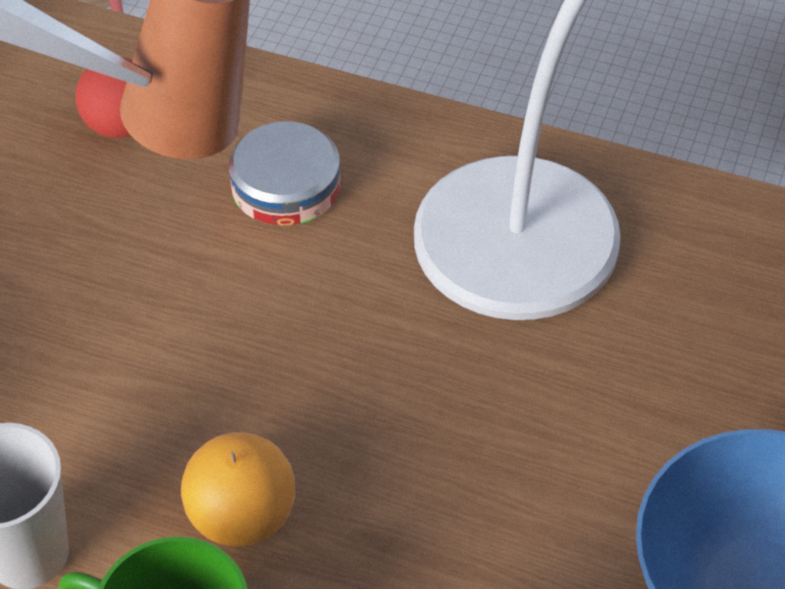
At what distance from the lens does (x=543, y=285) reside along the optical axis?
1.164m

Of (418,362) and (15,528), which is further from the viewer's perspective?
(418,362)

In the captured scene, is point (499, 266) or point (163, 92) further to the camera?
point (499, 266)

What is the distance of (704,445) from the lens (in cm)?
103.3

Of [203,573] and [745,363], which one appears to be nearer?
[203,573]

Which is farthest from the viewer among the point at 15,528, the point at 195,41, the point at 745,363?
the point at 745,363

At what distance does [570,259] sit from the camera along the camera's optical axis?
1.179 m

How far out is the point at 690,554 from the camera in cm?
103.9

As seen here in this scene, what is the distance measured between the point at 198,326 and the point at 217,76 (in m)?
0.306

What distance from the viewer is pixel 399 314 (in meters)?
1.171

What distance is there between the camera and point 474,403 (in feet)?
3.681

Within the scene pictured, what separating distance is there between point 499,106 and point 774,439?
137.9cm

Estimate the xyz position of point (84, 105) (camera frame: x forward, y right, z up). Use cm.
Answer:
(124.7, -24.1, 14.8)

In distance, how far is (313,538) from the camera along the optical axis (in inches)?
41.60

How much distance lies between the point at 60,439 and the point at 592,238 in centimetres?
41.5

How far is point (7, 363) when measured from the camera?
1.147 meters

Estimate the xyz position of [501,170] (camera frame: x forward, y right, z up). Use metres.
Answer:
(1.234, 0.085, 0.096)

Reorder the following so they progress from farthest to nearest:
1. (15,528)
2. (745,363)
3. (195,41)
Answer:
(745,363) > (15,528) > (195,41)

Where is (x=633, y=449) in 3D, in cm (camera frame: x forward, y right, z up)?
(109.7, 16.6, -10.7)

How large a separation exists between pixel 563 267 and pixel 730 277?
12.8 cm

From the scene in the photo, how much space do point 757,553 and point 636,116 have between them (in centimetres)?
138.1

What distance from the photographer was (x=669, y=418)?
43.82 inches

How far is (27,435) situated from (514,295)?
36.6cm
